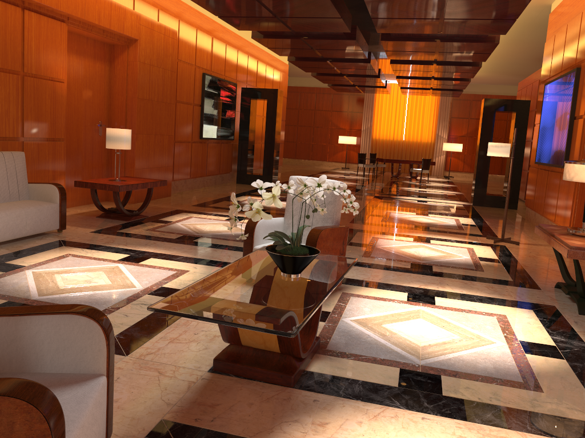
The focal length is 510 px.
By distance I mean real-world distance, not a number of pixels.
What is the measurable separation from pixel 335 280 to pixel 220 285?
69cm

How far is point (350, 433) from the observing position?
2.31 m

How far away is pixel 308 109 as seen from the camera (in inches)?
960

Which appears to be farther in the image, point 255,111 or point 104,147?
point 255,111

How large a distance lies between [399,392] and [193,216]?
5.57 metres

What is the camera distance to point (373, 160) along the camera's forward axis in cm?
2054

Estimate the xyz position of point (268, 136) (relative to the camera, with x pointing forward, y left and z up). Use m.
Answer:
(12.96, 0.61, 1.61)

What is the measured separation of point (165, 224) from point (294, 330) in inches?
200

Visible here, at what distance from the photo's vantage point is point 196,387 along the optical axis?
2.62 meters

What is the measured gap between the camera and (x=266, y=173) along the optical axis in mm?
13083

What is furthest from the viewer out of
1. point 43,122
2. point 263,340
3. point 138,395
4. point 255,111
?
point 255,111

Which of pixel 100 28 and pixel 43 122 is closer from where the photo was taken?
pixel 43 122

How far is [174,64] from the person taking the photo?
9.55 meters

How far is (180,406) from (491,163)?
22.3 m

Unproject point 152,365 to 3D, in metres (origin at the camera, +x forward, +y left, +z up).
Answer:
(2.83, 0.78, -0.94)

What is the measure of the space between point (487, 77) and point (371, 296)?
18071mm

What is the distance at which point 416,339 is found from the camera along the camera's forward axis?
347 cm

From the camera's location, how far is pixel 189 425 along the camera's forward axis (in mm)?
2285

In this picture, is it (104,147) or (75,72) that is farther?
(104,147)

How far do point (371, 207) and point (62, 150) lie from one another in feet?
19.4

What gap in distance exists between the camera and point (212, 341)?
3.21 meters

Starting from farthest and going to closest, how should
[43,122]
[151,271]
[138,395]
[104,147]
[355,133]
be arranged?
1. [355,133]
2. [104,147]
3. [43,122]
4. [151,271]
5. [138,395]

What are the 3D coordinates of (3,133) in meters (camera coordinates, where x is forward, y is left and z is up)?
(6.00, 3.43, 0.78)
